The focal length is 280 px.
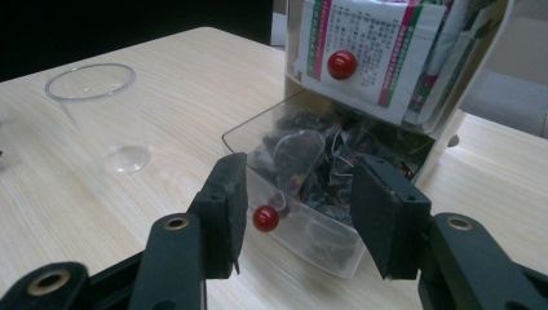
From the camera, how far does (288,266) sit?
21.9 centimetres

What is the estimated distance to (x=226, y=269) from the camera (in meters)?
0.07

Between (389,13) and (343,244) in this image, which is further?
(343,244)

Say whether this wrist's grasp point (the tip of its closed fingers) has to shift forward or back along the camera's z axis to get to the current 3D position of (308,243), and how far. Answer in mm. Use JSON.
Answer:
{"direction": "forward", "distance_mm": 72}

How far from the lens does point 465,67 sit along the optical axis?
0.15 metres

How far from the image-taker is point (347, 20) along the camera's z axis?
16.2cm

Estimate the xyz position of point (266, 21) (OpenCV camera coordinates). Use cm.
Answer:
(-3.3, -66.5, 139.5)

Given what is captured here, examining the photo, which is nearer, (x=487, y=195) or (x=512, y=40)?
(x=487, y=195)

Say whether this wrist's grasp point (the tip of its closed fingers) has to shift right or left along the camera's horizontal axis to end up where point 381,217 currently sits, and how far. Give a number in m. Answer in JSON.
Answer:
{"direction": "right", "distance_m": 0.021}

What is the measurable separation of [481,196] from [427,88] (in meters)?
0.18

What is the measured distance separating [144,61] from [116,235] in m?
0.36

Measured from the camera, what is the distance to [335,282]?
0.21 m

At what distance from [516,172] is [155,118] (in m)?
0.43

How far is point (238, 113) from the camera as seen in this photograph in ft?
1.25

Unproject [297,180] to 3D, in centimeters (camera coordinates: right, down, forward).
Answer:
(1.7, 1.8, 19.6)

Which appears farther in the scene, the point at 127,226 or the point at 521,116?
the point at 521,116

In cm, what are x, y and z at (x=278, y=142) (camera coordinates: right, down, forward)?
(0.4, -0.9, 20.1)

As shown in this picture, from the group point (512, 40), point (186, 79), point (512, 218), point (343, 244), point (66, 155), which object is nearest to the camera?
point (343, 244)

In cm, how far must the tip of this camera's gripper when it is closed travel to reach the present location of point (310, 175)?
8.8

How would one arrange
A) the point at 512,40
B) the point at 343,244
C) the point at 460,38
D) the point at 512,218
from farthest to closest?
the point at 512,40
the point at 512,218
the point at 343,244
the point at 460,38

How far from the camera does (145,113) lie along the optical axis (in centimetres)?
37.4

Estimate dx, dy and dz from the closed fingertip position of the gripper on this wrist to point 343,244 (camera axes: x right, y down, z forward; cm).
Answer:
(3.4, 4.8, 5.9)

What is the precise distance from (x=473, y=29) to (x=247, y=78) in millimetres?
354

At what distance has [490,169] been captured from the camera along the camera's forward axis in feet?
1.01

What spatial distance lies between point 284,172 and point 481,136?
0.30 m

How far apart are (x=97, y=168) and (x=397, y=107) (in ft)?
0.96

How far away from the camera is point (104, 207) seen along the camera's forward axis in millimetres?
257
